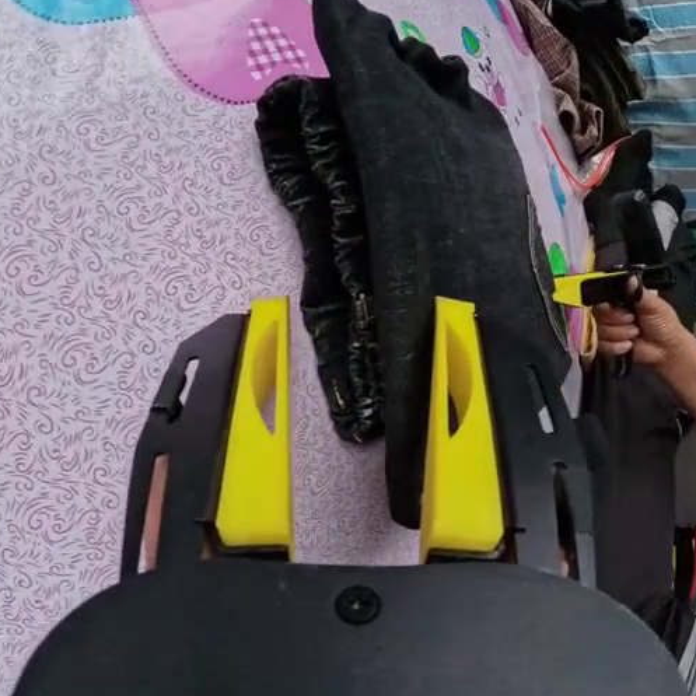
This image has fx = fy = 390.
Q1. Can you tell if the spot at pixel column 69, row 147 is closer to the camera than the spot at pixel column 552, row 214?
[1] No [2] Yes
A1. [2] Yes

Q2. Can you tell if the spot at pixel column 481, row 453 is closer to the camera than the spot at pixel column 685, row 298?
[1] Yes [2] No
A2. [1] Yes

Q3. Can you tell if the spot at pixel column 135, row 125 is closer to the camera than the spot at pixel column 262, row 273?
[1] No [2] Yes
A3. [2] Yes

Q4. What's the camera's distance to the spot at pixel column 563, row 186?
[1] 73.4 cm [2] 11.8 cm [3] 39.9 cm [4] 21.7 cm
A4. [1] 73.4 cm

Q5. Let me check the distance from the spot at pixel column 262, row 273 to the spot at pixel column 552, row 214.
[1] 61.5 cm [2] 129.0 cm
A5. [1] 61.5 cm

